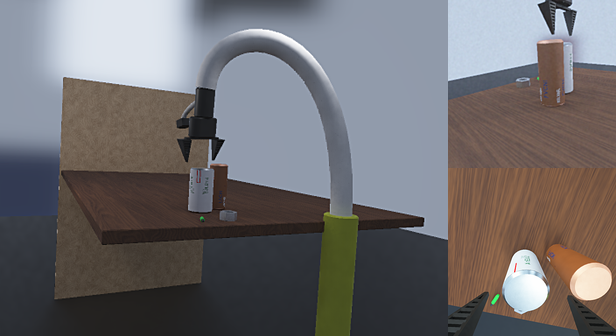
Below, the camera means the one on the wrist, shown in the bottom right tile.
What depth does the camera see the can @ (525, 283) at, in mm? Looks like 125 mm.
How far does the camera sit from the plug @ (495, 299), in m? The camera is 0.257 m from the plug @ (495, 299).
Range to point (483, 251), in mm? 230 mm from the camera.
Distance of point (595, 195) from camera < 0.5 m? yep
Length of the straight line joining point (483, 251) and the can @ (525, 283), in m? It comes to 0.158 m.
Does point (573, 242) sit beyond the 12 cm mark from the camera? yep
